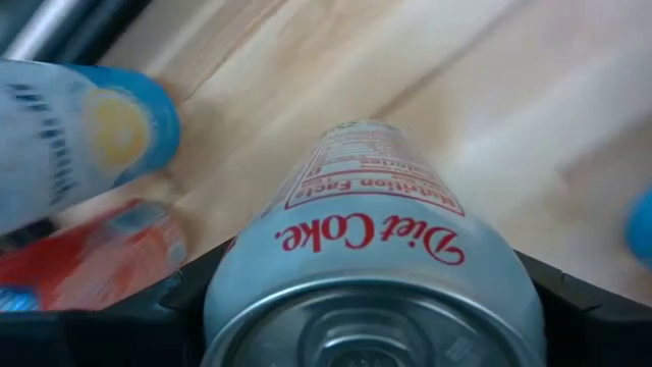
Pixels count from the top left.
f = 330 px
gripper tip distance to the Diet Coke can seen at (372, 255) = 5.6 centimetres
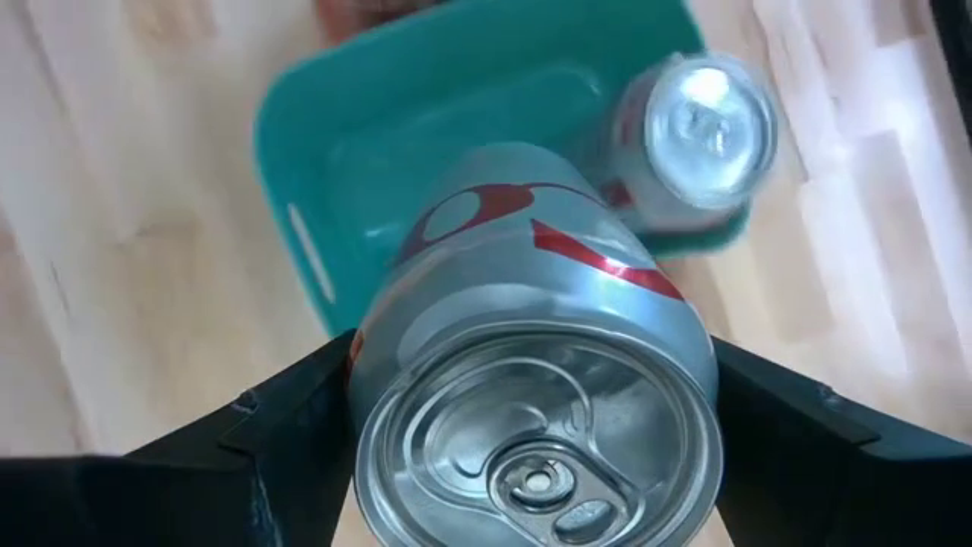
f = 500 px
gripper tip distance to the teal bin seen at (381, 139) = 20.3 centimetres
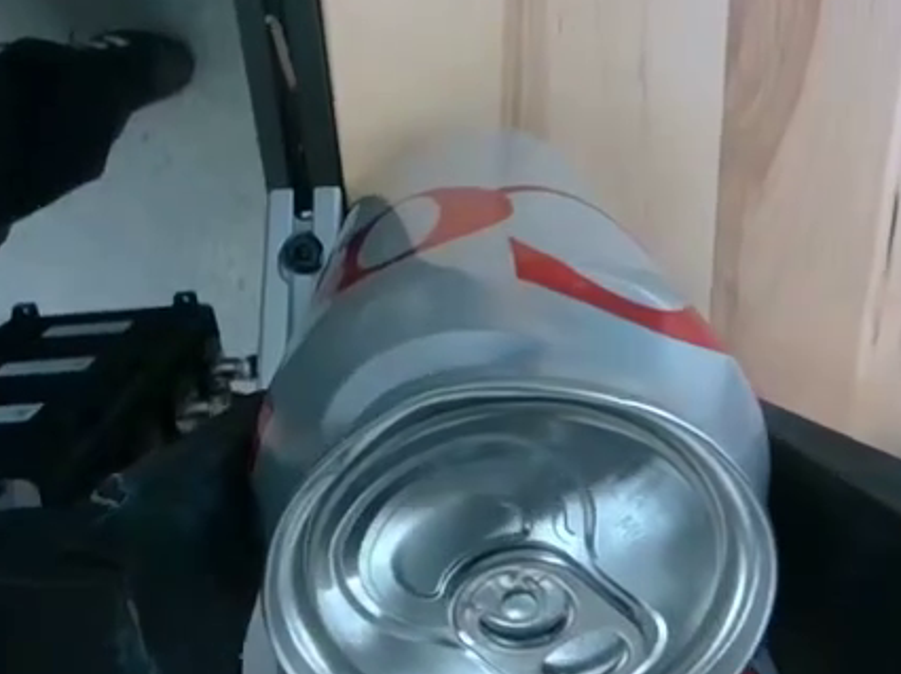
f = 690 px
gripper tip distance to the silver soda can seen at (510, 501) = 3.6 centimetres
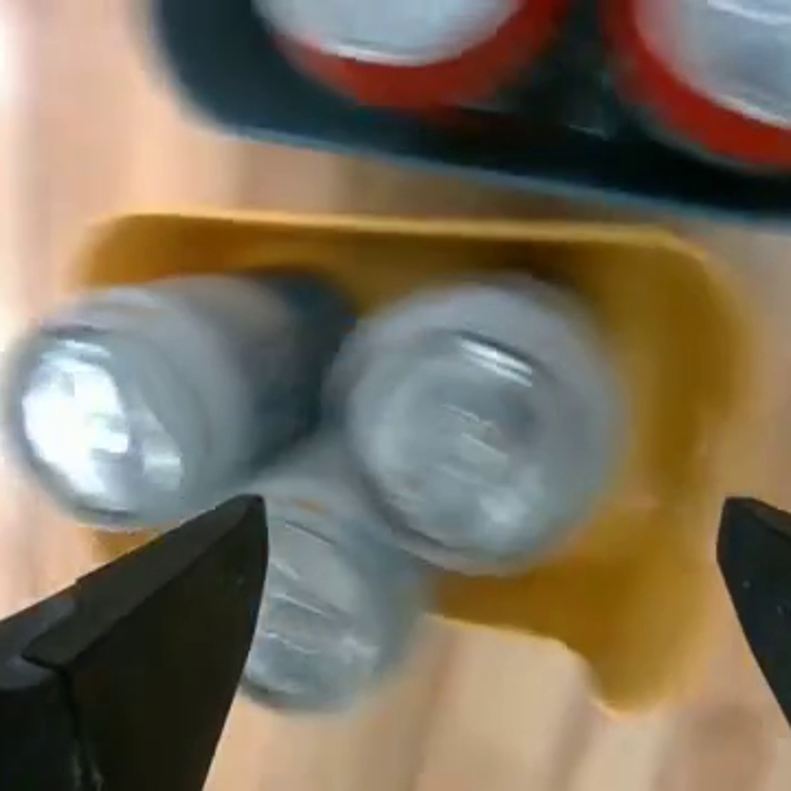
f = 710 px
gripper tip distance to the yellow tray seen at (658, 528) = 18.7 centimetres
